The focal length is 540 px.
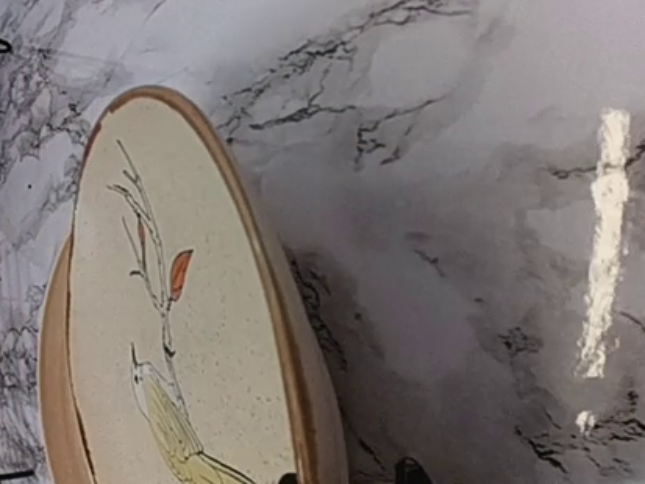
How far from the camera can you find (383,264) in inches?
6.00

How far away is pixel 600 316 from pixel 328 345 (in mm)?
82

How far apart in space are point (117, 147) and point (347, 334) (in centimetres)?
9.3

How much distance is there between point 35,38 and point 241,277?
1.273 feet

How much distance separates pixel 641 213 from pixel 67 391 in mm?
239

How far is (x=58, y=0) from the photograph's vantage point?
0.361 m

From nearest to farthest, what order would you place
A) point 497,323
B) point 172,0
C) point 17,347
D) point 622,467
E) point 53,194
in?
1. point 622,467
2. point 497,323
3. point 172,0
4. point 53,194
5. point 17,347

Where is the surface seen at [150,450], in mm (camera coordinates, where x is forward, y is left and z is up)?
(184, 64, -78)

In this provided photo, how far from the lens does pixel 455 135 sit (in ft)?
0.458

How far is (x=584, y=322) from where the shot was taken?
11.5cm

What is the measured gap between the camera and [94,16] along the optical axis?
30.4cm

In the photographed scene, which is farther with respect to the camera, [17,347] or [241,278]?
[17,347]

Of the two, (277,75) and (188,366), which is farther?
(277,75)

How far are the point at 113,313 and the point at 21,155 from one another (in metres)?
0.253

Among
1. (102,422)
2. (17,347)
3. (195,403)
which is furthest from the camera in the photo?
(17,347)

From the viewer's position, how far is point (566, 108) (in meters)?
0.120

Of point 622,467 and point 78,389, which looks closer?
point 622,467

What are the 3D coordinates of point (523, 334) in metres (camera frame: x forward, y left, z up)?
(0.124, -0.049, -0.023)

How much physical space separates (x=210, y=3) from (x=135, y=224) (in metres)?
0.109

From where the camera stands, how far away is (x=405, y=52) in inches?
5.95

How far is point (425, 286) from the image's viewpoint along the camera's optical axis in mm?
143

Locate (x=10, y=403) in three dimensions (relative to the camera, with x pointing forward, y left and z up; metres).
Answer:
(0.371, 0.251, -0.131)

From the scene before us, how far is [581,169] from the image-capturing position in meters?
0.117
